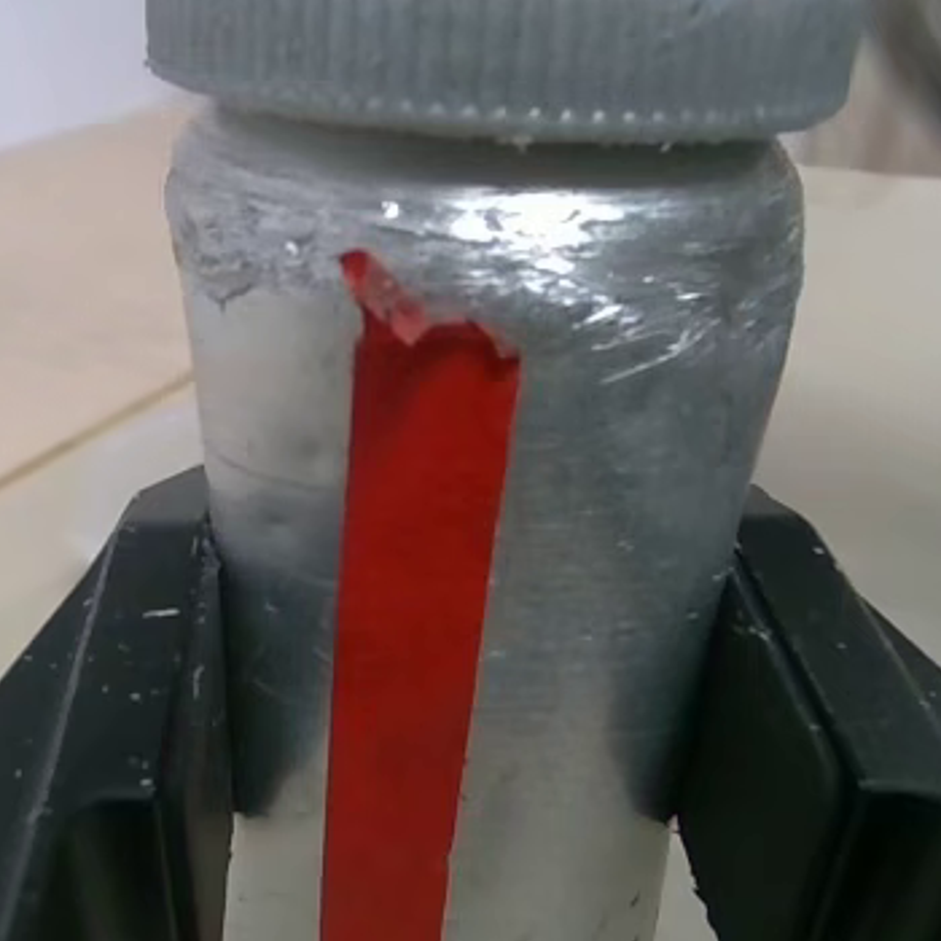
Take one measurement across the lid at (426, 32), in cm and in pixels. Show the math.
Real size ~ 4.2 cm
Edges: (148, 24), (855, 46)
Size in pixels = sqrt((855 - 148)**2 + (46 - 24)**2) = 707 px
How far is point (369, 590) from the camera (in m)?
0.063
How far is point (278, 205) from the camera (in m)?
0.063
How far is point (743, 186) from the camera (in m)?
0.063
